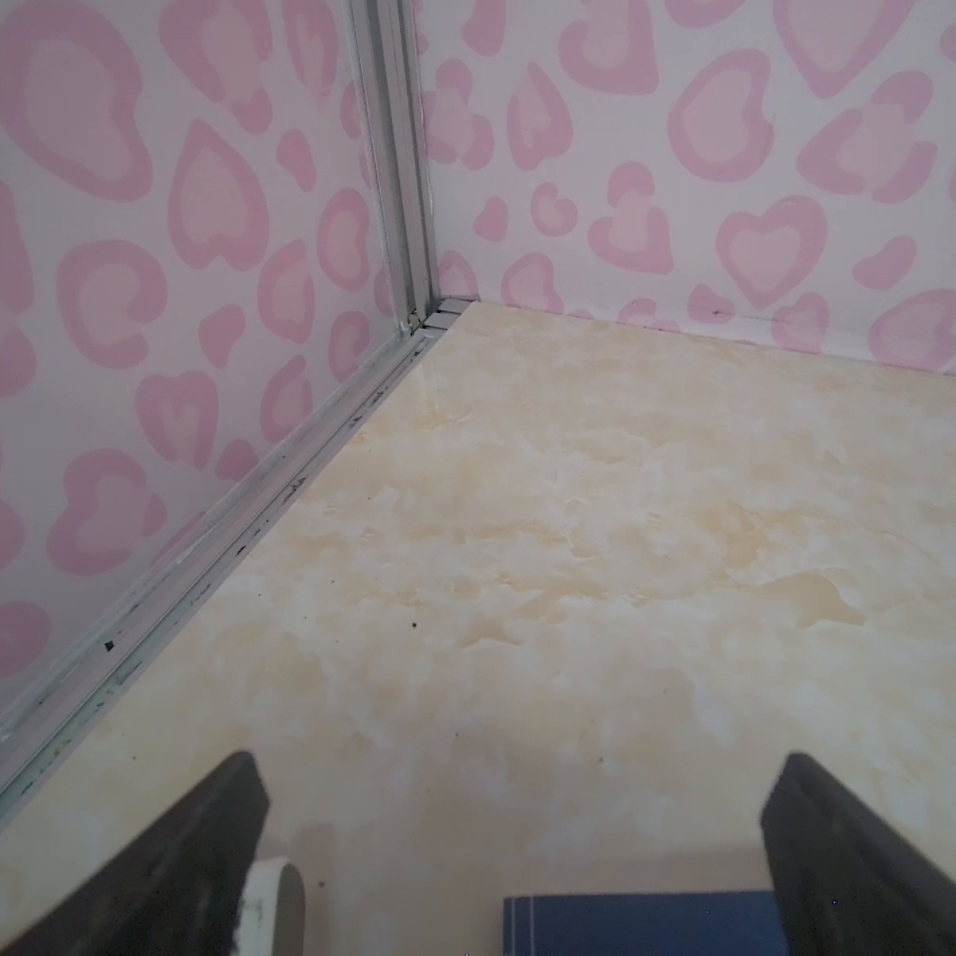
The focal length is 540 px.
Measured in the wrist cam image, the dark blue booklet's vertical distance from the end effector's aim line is 3.4 inches down.
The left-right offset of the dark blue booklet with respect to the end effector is 1.4 inches right.
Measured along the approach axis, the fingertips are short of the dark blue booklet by 0.8 inches.
